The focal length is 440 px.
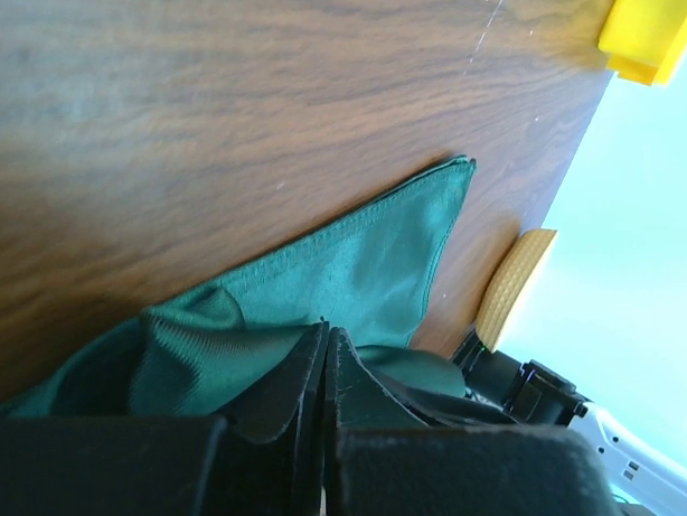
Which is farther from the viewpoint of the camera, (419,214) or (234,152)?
(419,214)

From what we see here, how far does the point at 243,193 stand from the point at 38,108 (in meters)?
0.044

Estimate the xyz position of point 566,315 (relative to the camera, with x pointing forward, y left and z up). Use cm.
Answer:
(76.5, -39.9, -10.2)

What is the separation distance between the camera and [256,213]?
4.09 inches

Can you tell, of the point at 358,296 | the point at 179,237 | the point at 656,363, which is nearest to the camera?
the point at 179,237

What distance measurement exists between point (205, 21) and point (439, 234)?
0.159 m

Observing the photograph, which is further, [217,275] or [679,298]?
[679,298]

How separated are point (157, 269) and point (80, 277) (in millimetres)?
15

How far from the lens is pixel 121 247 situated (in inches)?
3.07

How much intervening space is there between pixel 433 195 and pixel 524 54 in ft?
0.310

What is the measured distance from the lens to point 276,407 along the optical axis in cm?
7.9

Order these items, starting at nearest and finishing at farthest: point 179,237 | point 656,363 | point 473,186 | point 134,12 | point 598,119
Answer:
point 134,12 < point 179,237 < point 473,186 < point 598,119 < point 656,363

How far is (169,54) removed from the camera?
0.069 m

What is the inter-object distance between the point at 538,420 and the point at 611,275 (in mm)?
340

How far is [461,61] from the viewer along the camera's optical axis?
0.158 m

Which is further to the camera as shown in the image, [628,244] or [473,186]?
[628,244]

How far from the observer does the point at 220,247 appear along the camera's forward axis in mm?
99

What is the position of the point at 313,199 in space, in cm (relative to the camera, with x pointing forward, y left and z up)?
(12.1, 0.8, 1.6)

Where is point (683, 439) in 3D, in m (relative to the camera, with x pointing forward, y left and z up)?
(0.703, -0.565, -0.302)

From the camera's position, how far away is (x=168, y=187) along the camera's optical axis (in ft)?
0.264

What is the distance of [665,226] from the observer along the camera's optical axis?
2.058ft

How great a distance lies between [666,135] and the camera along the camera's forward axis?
58.8cm

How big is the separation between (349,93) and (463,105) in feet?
0.281
